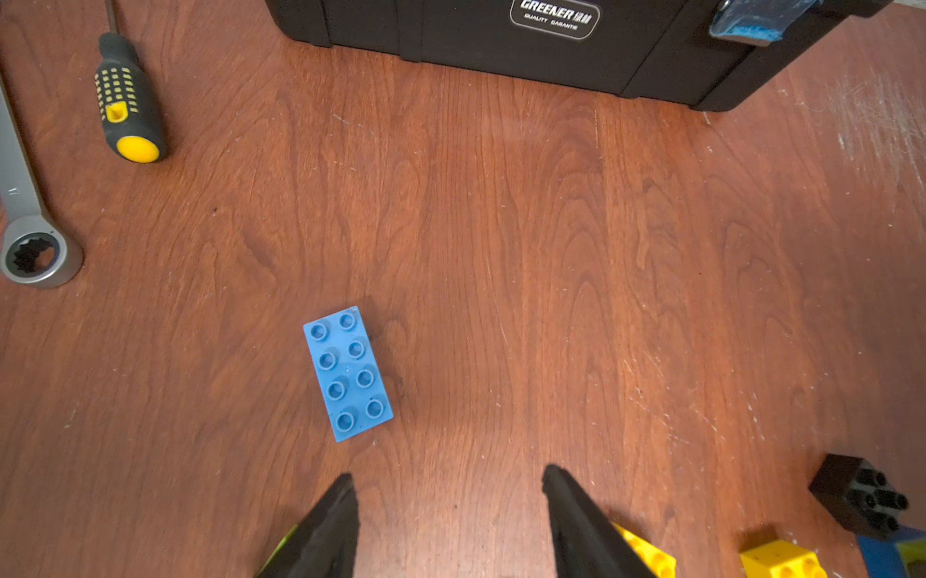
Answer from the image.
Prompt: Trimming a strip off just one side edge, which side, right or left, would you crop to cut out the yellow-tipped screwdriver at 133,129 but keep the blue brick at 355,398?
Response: Left.

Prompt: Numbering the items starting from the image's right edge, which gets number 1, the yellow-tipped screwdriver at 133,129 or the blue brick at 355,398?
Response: The blue brick.

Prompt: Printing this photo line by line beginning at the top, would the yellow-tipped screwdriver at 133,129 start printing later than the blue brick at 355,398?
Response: No.

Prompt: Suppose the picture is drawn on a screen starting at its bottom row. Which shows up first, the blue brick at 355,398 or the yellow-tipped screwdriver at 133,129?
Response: The blue brick.

